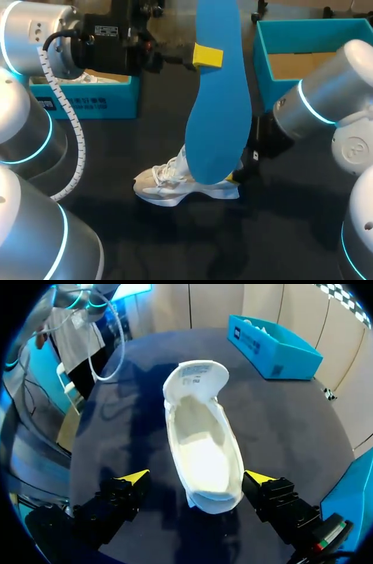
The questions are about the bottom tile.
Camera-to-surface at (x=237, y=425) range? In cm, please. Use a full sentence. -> The range from the camera to the surface at (x=237, y=425) is 26.9 cm.
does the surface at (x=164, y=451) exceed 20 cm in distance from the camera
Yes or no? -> Yes.
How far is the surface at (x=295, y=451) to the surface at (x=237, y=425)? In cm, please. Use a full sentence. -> The distance of the surface at (x=295, y=451) from the surface at (x=237, y=425) is about 16.4 cm.
